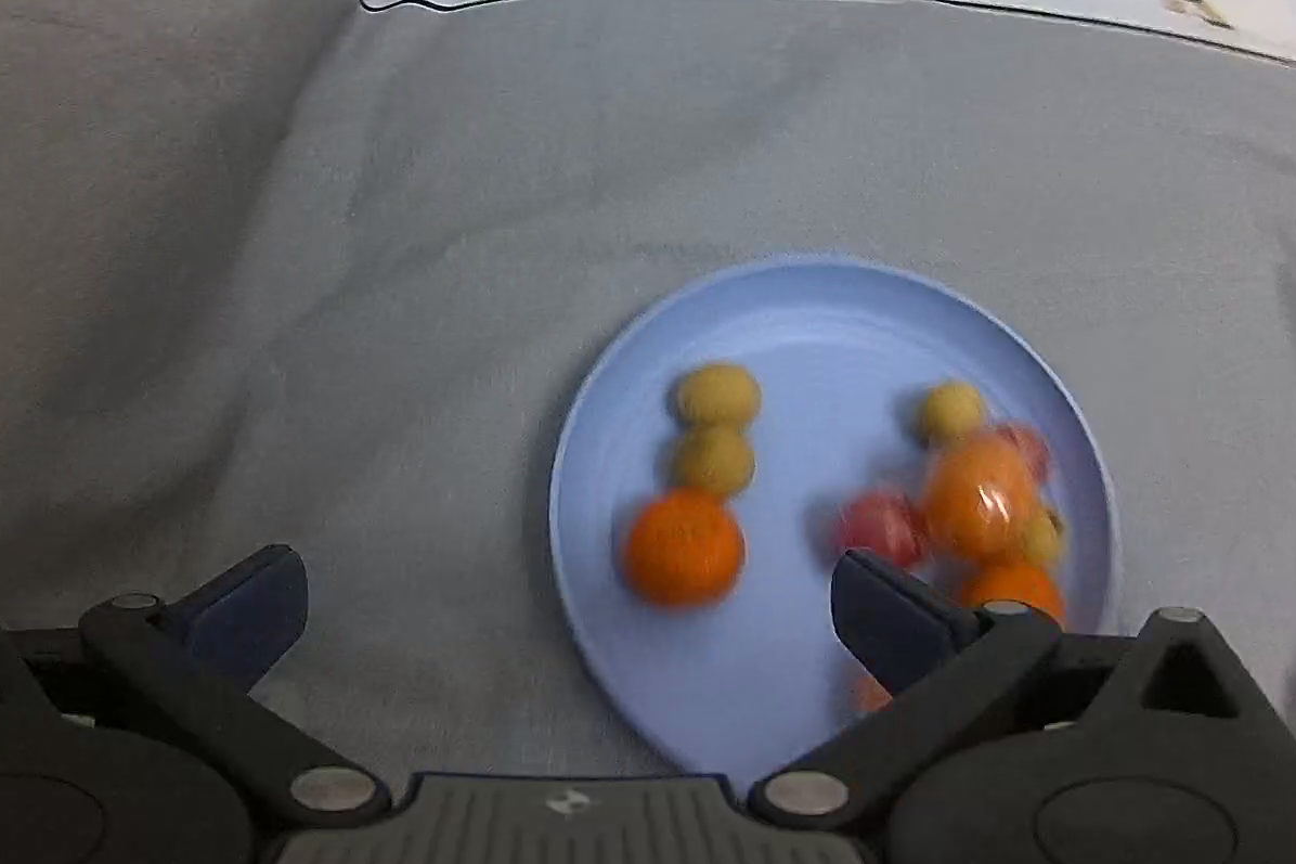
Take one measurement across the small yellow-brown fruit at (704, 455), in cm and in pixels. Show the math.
Physical span ≈ 2.7 cm
Opposite edges: (676, 446), (753, 472)
Apparent span = sqrt((753 - 676)^2 + (472 - 446)^2) = 81 px
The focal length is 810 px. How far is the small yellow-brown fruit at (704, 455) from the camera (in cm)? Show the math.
Distance = focal length * physical span / apparent span = 810 * 2.7 / 81 = 27.0 cm
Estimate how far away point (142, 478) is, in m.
0.226
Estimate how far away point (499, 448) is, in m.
0.281
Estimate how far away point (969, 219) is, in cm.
33.2
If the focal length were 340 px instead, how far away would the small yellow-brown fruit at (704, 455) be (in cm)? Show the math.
Distance = focal length * physical span / apparent span = 340 * 2.7 / 81 = 11.3 cm
